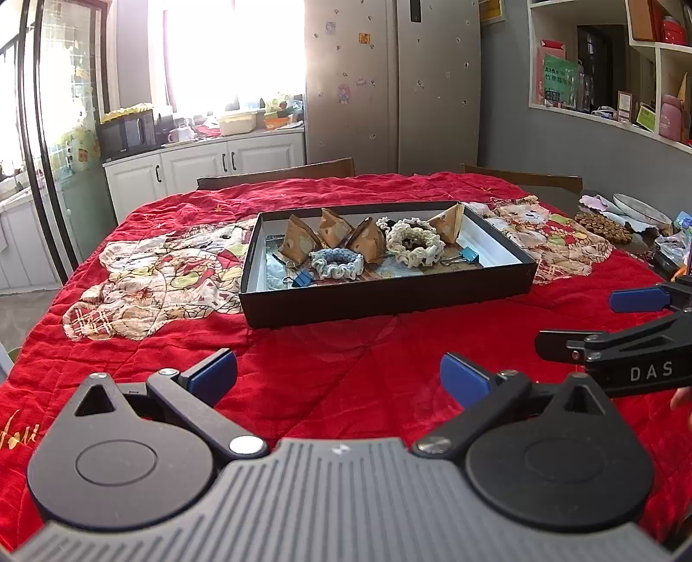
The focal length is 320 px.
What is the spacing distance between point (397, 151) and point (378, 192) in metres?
0.979

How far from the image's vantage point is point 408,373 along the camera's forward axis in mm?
249

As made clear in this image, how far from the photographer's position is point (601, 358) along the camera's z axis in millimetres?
110

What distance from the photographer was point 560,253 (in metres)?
0.423

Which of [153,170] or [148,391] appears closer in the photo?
[148,391]

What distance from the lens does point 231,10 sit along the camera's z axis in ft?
5.286

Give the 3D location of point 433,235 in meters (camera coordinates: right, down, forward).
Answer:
(0.112, -0.049, 0.386)

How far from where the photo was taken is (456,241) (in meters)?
0.440

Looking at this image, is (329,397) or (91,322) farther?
(91,322)

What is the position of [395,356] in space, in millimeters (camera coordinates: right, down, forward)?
(45, 70, 269)

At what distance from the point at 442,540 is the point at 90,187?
2.440 m

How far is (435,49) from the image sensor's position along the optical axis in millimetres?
1267

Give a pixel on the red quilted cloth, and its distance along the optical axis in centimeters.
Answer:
[142,268], 41.2 centimeters

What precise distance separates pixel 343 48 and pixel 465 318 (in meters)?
1.442

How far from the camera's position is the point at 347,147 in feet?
4.866

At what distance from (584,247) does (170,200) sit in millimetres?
843

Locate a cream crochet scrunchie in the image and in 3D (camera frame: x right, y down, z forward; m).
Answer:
(415, 242), at (0.094, -0.041, 0.403)

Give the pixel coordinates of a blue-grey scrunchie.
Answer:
(337, 264)

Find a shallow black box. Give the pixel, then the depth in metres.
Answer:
[389,298], 0.306 metres

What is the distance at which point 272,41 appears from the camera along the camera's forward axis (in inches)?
70.28

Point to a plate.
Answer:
[640,210]
